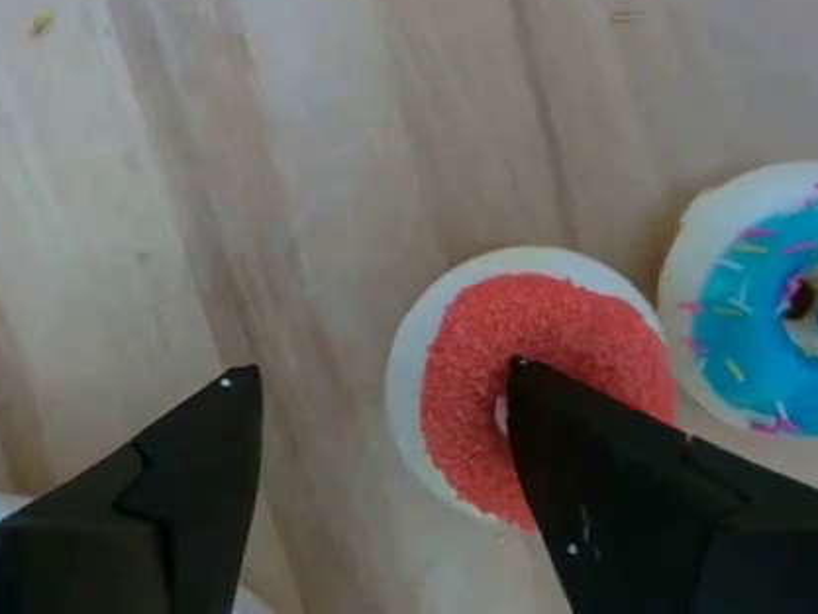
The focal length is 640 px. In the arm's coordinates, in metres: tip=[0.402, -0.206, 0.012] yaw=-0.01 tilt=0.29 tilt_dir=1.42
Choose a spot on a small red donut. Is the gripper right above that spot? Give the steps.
Small red donut: pixel (469, 359)
Going straight down, the gripper lands at: (375, 369)
Error right in the picture ≈ 0.014 m
Error up in the picture ≈ 0.004 m
Picture right, in the arm's axes = (cos(yaw), sin(yaw)) = (cos(-0.01), sin(-0.01)) = (1.000, -0.010)
Picture up, in the arm's axes = (-sin(yaw), cos(yaw)) = (0.010, 1.000)
Move = error right * picture right + error up * picture up = 0.014 * (1.000, -0.010) + 0.004 * (0.010, 1.000) = (0.014, 0.004) m
Target = tip + move = (0.402, -0.206) + (0.014, 0.004) = (0.416, -0.202) m
Length of the move = sqrt(0.014^2 + 0.004^2) = 0.015 m
Lined up (within 0.02 m)? 0.015 < 0.02, so yes
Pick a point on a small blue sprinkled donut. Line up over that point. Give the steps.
Small blue sprinkled donut: pixel (805, 293)
Going straight down, the gripper lands at: (375, 369)
Error right in the picture ≈ 0.080 m
Error up in the picture ≈ 0.014 m
Picture right, in the arm's axes = (cos(yaw), sin(yaw)) = (cos(-0.01), sin(-0.01)) = (1.000, -0.010)
Picture up, in the arm's axes = (-sin(yaw), cos(yaw)) = (0.010, 1.000)
Move = error right * picture right + error up * picture up = 0.080 * (1.000, -0.010) + 0.014 * (0.010, 1.000) = (0.080, 0.013) m
Target = tip + move = (0.402, -0.206) + (0.080, 0.013) = (0.482, -0.193) m
Length of the move = sqrt(0.080^2 + 0.013^2) = 0.081 m
Already lined up (within 0.02 m)? 0.081 >= 0.02, so no
